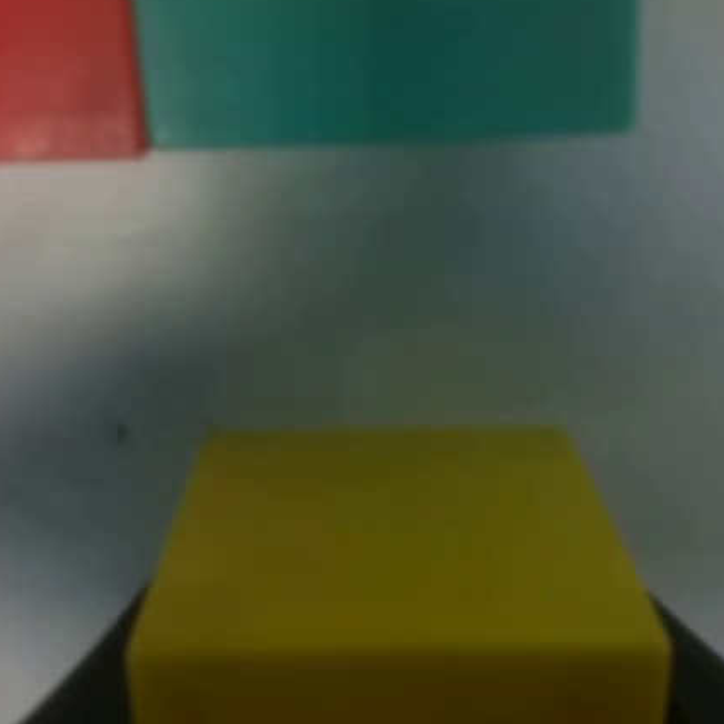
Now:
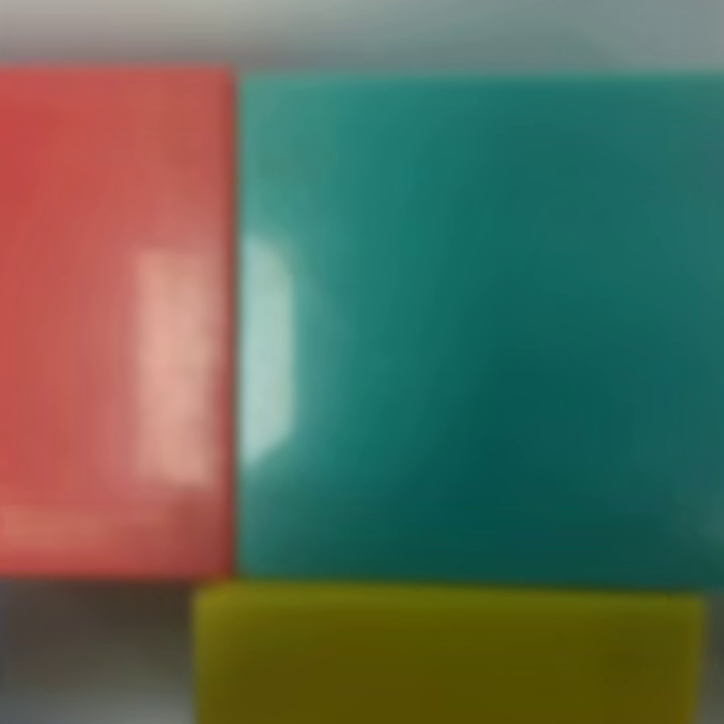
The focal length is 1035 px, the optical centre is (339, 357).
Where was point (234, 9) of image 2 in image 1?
out of view
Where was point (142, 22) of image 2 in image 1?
out of view
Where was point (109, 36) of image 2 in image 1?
out of view
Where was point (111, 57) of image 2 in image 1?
out of view
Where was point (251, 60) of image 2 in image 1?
out of view
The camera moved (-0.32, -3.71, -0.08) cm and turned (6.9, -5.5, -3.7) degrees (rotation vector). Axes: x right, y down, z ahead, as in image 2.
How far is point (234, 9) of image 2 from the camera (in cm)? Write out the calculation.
Same point in image 1: out of view, so can't triangulate
Depth by eye ≈ 11.1 cm
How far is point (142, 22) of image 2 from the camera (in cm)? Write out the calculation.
Same point in image 1: out of view, so can't triangulate
Depth by eye ≈ 11.2 cm
